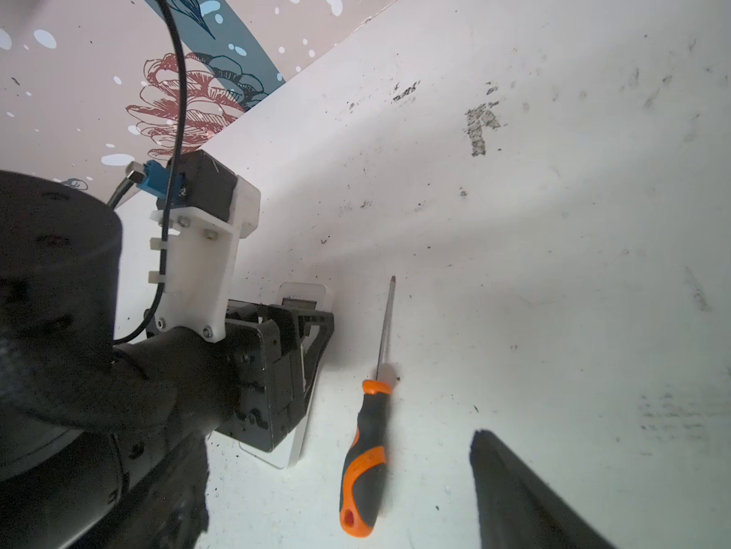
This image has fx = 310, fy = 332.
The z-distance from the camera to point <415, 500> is 7.4 inches.
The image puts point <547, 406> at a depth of 6.8 inches.
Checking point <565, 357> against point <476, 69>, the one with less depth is point <565, 357>.
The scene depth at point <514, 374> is 7.3 inches.
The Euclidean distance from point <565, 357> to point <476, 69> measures 8.9 inches.
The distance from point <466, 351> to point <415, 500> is 3.5 inches.
